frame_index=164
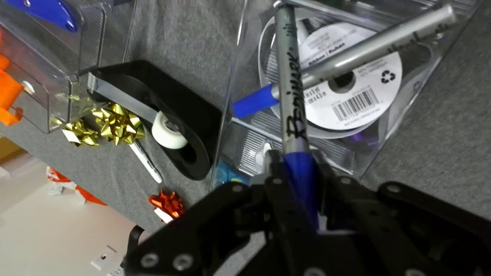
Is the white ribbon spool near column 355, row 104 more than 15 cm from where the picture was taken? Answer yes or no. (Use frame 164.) yes
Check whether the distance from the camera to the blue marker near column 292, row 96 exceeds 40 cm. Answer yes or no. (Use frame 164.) no
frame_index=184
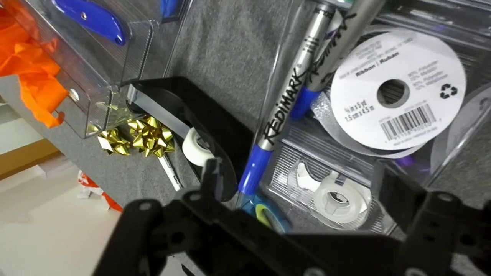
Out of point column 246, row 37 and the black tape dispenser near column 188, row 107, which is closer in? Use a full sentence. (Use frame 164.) Of point column 246, row 37 and the black tape dispenser near column 188, row 107, the lower depth value goes to point column 246, row 37.
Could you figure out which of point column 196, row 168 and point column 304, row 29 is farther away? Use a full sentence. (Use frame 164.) In terms of distance to the camera, between point column 196, row 168 and point column 304, row 29 the larger belongs to point column 196, row 168.
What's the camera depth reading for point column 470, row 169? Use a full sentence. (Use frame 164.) Looking through the camera, point column 470, row 169 is about 23.6 cm away.
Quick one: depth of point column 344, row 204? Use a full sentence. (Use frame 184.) The range from the camera to point column 344, row 204 is 27.4 cm.
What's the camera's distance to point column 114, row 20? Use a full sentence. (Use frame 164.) The depth of point column 114, row 20 is 31.4 cm.
